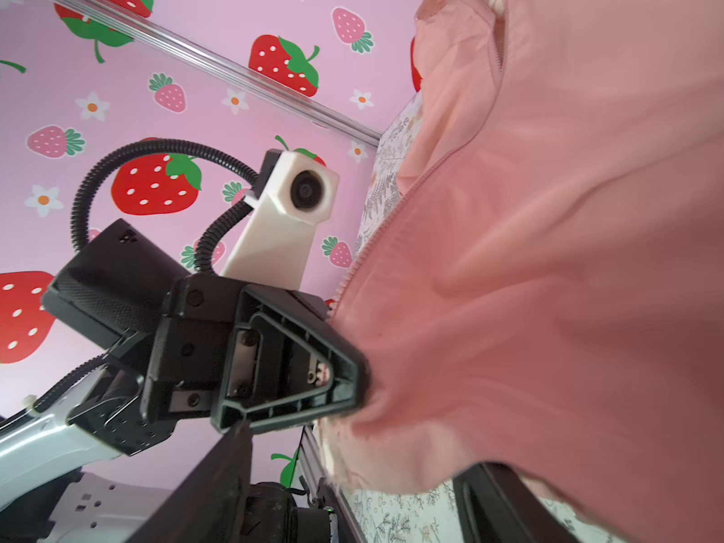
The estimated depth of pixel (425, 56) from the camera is 422 millimeters.
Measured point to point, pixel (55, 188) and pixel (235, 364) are 778 millimeters apart.
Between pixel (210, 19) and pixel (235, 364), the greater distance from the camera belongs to pixel (210, 19).
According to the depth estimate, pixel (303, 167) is 158 millimeters from the camera.
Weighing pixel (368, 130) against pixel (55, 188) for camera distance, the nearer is pixel (55, 188).
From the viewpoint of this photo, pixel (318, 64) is 697 millimeters away.
